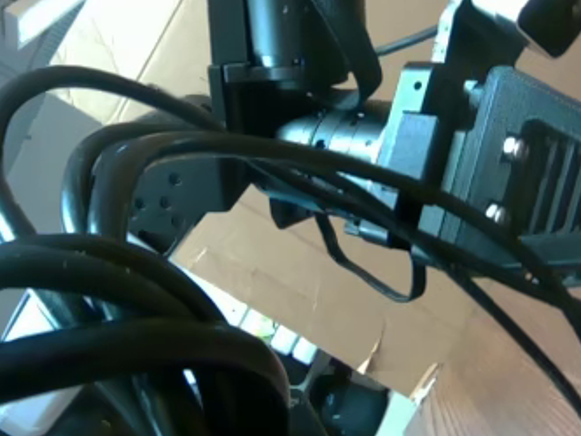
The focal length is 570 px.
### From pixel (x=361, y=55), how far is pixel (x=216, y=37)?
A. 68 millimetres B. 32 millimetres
A.

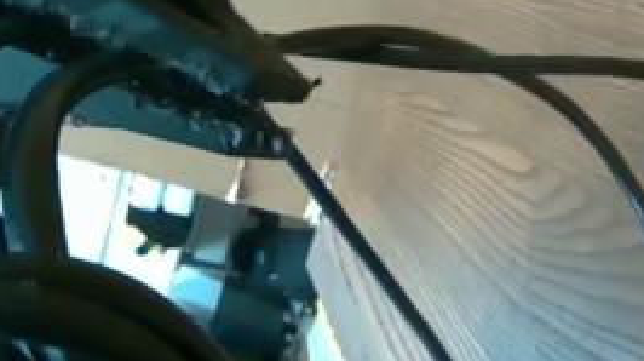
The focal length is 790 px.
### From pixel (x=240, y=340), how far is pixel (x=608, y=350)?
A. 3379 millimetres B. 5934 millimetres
A.

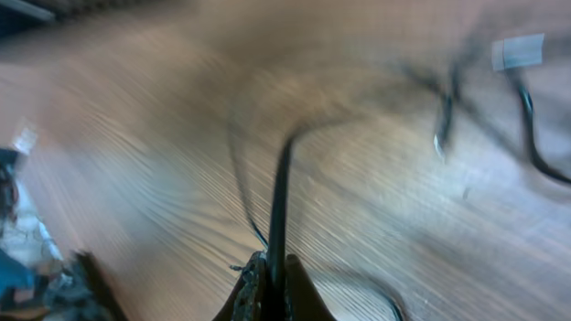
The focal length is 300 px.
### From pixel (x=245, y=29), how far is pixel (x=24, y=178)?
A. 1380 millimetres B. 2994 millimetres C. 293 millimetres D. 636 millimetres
D.

